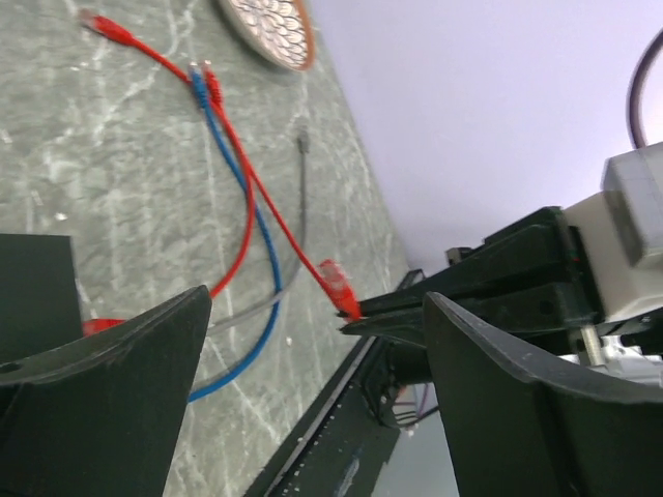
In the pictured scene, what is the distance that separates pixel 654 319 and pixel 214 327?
1.048 ft

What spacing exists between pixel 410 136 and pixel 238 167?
0.440 meters

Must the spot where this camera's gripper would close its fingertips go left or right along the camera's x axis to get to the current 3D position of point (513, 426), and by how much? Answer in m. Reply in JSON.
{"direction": "right", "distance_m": 0.040}

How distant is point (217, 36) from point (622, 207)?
1.495 feet

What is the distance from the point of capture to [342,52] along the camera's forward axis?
0.777 m

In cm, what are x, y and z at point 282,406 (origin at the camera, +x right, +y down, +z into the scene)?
(-4.7, 15.3, 39.9)

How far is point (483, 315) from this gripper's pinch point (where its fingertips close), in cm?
10.4

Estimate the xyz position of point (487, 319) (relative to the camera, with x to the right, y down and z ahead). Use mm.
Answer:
(80, 35, 206)

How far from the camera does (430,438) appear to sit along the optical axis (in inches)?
26.59

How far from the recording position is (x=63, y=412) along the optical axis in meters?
0.071

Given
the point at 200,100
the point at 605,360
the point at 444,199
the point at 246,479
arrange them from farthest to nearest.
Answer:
the point at 444,199, the point at 200,100, the point at 246,479, the point at 605,360

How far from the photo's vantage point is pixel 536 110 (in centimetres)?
67.4

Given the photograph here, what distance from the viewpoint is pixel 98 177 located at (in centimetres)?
29.7

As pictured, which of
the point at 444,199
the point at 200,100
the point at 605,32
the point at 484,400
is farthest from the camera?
the point at 444,199

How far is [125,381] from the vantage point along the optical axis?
0.302 feet

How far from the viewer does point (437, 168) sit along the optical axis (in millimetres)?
771

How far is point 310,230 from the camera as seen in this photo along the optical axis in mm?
528

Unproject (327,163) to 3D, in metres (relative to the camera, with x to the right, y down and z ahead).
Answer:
(-0.003, -0.136, 0.625)

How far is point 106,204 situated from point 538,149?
0.669 meters

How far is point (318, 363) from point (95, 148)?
1.022 feet

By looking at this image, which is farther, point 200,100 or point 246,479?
point 200,100

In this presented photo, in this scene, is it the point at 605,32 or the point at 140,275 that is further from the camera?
the point at 605,32

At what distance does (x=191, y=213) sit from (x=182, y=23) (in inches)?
8.48

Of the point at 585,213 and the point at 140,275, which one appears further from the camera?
the point at 140,275

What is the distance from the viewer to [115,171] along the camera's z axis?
0.310 metres

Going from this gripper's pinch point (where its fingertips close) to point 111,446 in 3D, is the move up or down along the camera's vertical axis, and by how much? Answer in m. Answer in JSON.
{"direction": "down", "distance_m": 0.024}

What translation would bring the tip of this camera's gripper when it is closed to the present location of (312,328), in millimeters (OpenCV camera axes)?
(-15, 73, 326)
